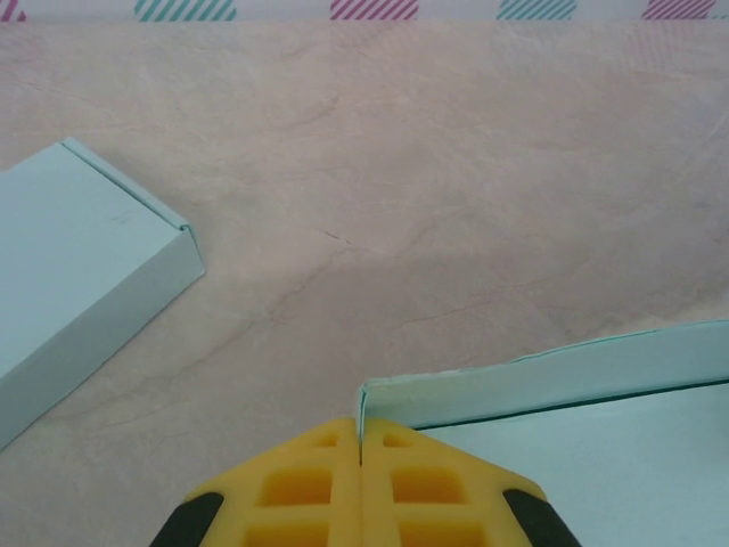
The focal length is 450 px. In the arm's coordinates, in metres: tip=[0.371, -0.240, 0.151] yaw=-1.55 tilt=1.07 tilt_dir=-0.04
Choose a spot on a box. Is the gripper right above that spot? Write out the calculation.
Box: at (97, 255)
Spot straight below the gripper: (325, 521)
Error right in the picture ≈ -0.117 m
Error up in the picture ≈ 0.107 m
Picture right, in the arm's axes = (cos(yaw), sin(yaw)) = (cos(-1.55), sin(-1.55)) = (0.021, -1.000)
Picture up, in the arm's axes = (-sin(yaw), cos(yaw)) = (1.000, 0.021)
Move = error right × picture right + error up × picture up = -0.117 × (0.021, -1.000) + 0.107 × (1.000, 0.021) = (0.105, 0.119) m
Target = tip + move = (0.371, -0.240) + (0.105, 0.119) = (0.476, -0.121) m
Length of the move = √(0.105² + 0.119²) = 0.159 m
Lined up (within 0.02 m)? 0.159 ≥ 0.02, so no
